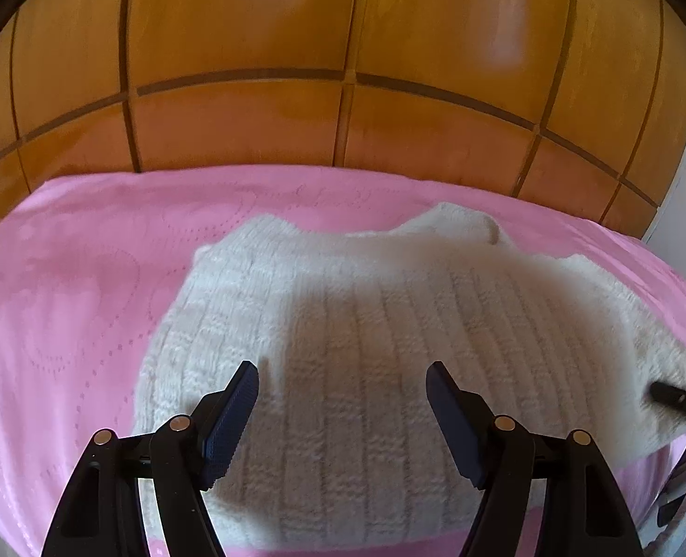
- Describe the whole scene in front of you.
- A pale, ribbed knit item lies spread out on a pink covering. Behind it is a curved, orange-brown panelled surface divided by dark lines. Black gripper parts reach in from the bottom of the view, and another dark object shows at the right edge.
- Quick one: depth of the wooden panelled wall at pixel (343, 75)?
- 35.1 cm.
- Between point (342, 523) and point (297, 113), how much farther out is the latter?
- I'd say 28.9 cm.
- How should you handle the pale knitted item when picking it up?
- Pinch a fold of the fabric gently and lift slowly so the knit doesn't snag or stretch.
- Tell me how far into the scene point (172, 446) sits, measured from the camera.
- Looks like 6.4 cm.
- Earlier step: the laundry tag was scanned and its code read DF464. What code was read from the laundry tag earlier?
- The laundry tag's code was DF464.
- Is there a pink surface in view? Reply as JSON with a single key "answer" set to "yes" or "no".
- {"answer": "yes"}
